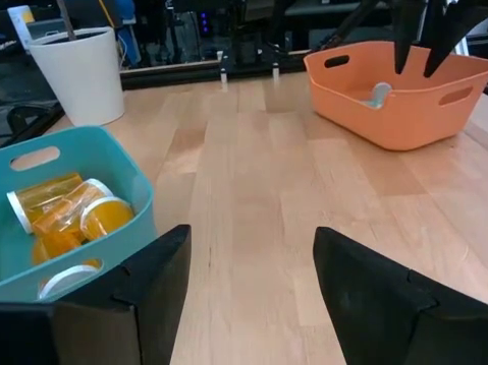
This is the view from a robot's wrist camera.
From the end effector fingertips to the teal bin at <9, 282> it is 0.152 m.
For the fingers to line up with the yellow bottle at <109, 214>, the hand should shift 0.112 m to the left.
To line up with the white cap at <68, 278>, the gripper must shift left.
Only counting the approach direction, the white cap at <68, 278> is forward of the fingertip plane by 0.079 m.
